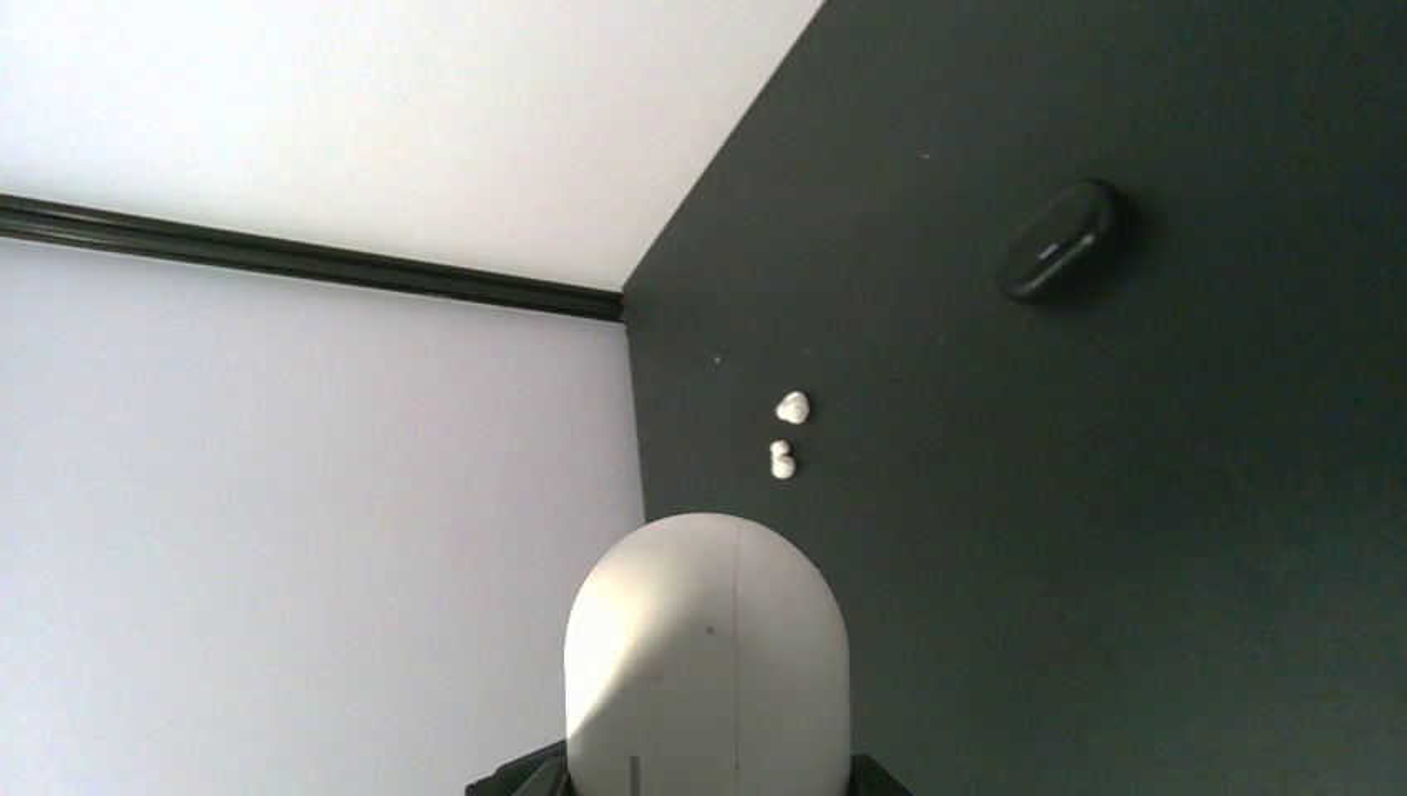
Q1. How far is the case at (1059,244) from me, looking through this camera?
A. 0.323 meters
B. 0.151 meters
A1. A

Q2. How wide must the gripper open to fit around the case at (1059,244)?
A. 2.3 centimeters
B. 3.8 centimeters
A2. B

